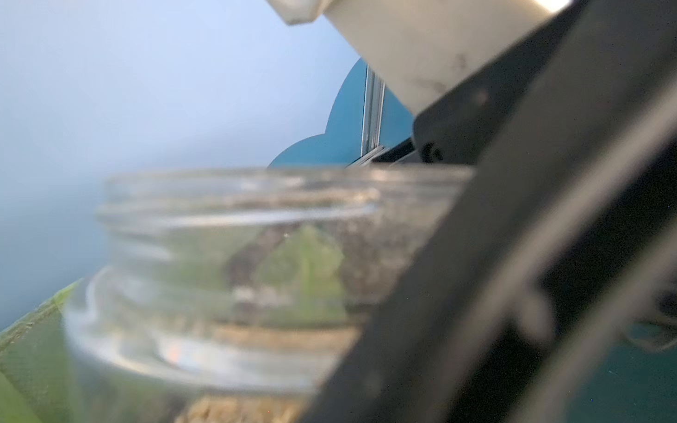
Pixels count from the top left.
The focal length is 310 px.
**Question:** If I'm looking through this camera, how far away is the surface at 59,87?
**Answer:** Estimated at 27.7 cm.

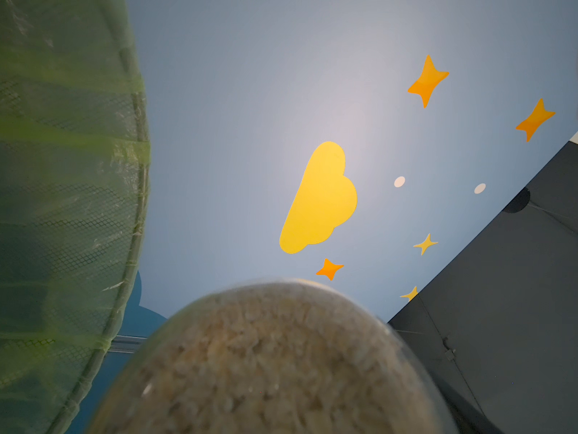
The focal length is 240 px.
**Question:** If I'm looking through this camera, how far away is the surface at 68,270?
**Answer:** Estimated at 19.7 cm.

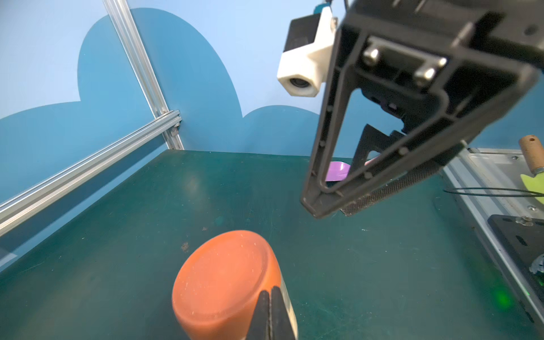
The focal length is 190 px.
**Question:** If I'm looking through this camera, how far away is the surface at 101,174?
**Answer:** Estimated at 42.3 cm.

